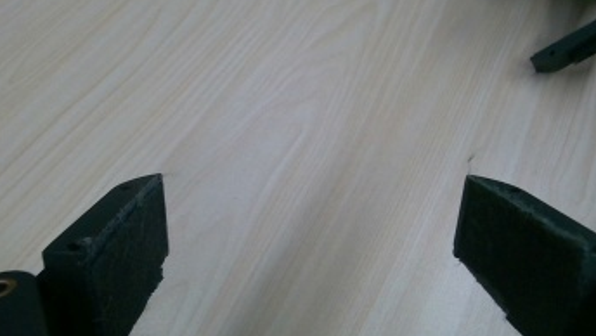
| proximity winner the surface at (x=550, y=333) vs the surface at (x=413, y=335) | The surface at (x=550, y=333) |
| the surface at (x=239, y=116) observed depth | 24.0 cm |
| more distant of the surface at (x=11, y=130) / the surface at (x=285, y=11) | The surface at (x=285, y=11) |
